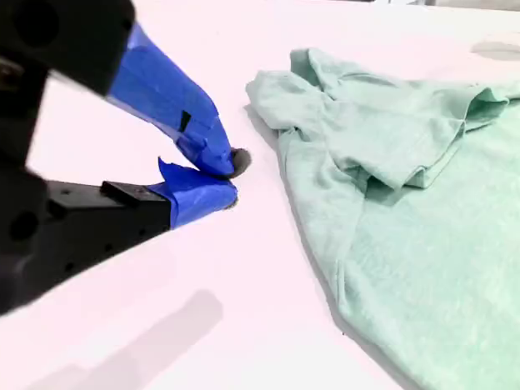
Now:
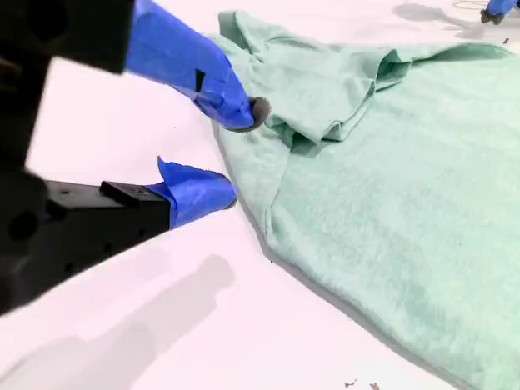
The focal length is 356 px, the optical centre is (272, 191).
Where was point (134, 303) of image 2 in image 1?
[189, 370]
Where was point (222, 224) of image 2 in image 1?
[288, 280]
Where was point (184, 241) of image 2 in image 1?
[246, 296]
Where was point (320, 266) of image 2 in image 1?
[405, 349]
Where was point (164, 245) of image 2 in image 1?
[225, 300]
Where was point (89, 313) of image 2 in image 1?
[143, 376]
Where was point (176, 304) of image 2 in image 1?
[234, 378]
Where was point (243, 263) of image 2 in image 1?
[311, 333]
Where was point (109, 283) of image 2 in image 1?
[166, 341]
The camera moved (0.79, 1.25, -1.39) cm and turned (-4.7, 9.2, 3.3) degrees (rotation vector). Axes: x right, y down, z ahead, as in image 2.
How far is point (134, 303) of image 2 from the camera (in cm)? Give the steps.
Match in image 1: (189, 370)
Lens distortion: too large to triangulate
Depth by eye ≈ 14.0 cm
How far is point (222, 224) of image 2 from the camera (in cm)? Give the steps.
Match in image 1: (288, 280)
Lens distortion: too large to triangulate
Depth by eye ≈ 17.4 cm
